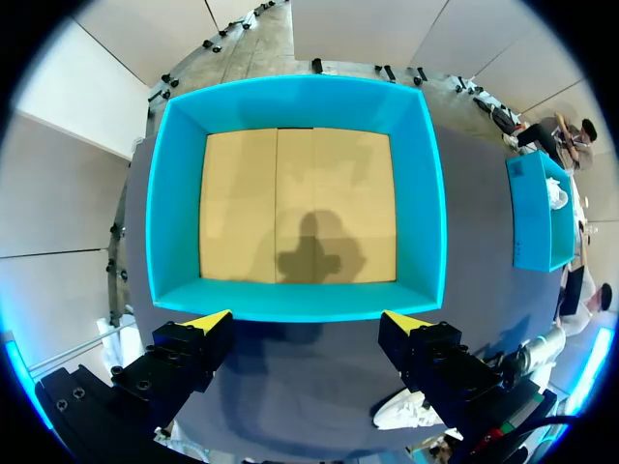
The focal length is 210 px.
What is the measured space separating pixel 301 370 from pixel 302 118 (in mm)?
469

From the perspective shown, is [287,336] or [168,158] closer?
[168,158]

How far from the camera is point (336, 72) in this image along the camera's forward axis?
1093 millimetres

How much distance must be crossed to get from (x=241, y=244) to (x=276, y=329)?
0.166 metres

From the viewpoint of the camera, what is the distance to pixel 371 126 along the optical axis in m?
0.316

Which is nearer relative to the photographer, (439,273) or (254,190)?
(439,273)

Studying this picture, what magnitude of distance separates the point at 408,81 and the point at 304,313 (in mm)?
1756

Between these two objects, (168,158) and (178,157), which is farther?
(178,157)

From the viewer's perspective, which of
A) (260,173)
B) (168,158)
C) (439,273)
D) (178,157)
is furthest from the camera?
(260,173)

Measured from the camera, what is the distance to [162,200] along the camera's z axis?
228 millimetres

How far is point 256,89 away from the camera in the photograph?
22.1 cm

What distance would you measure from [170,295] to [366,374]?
1.289 feet

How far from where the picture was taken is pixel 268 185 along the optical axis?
338 mm

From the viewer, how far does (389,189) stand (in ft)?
1.119

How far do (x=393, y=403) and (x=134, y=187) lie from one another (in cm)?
77.2

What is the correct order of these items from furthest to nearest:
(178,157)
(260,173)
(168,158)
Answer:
(260,173), (178,157), (168,158)

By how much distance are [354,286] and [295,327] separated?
0.130 meters

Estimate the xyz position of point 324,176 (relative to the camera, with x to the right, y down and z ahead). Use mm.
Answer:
(28, -103, 339)

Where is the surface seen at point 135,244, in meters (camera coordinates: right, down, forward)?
(-0.389, 0.016, 0.342)

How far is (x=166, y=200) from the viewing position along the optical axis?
0.237 m

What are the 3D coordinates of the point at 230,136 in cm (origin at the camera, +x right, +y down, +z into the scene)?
(-14.6, -19.0, 33.5)

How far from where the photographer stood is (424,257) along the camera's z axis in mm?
248

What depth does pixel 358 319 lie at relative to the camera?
204 millimetres
